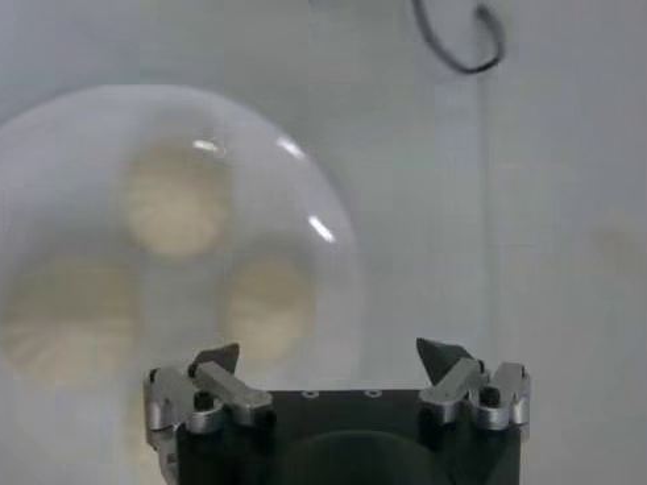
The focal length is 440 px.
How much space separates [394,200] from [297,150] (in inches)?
5.17

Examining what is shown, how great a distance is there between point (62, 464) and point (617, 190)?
69.4 centimetres

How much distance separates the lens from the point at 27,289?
269mm

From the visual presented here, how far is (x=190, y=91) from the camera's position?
325 millimetres

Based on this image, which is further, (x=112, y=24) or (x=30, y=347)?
(x=112, y=24)

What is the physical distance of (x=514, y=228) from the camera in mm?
541

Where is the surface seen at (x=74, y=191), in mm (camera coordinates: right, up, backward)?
(-167, 34, -287)

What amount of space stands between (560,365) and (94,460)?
1.767 ft

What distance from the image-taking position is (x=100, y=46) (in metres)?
0.316

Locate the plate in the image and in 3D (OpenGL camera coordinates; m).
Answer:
[20,171], at (-0.190, 0.044, -0.268)

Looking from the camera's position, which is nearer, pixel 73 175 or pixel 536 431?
pixel 73 175

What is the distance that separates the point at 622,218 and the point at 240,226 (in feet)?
1.781

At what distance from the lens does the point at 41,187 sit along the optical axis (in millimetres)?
275

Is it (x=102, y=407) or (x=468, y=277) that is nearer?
(x=102, y=407)

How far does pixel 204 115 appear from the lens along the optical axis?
334 millimetres

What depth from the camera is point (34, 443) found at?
0.875 ft

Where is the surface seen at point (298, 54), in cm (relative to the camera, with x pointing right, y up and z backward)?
(-2.4, 17.5, -40.8)

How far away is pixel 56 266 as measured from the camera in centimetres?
27.9
